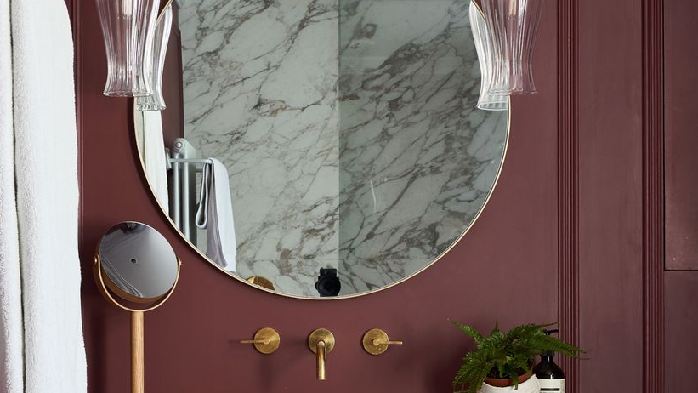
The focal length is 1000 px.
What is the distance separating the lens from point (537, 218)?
2.18 m

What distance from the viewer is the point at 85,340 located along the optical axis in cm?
217

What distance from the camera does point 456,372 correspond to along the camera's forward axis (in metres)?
2.15

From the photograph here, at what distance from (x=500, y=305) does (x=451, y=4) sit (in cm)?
66

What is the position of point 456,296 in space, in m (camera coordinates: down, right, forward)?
(0.22, 0.23, 2.17)

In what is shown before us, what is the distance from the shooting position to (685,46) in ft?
7.17

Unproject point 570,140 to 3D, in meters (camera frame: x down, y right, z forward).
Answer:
(-0.12, 0.49, 2.19)

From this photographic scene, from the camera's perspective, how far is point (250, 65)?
215 centimetres

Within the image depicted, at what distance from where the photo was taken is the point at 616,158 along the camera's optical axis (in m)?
2.19

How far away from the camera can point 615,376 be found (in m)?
2.16

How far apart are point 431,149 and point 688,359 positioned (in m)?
0.73

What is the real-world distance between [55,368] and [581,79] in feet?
4.14

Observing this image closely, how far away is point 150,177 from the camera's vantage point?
7.11 feet

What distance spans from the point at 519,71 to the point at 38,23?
94cm

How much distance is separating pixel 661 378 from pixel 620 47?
28.8 inches

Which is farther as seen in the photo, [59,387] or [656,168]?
[656,168]

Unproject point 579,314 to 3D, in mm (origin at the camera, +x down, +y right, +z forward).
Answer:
(258, 505, 2174)

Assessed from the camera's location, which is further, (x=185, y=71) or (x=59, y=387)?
(x=185, y=71)

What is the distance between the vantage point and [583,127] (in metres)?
2.19

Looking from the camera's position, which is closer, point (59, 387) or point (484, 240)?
point (59, 387)

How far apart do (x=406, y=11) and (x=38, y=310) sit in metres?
1.02
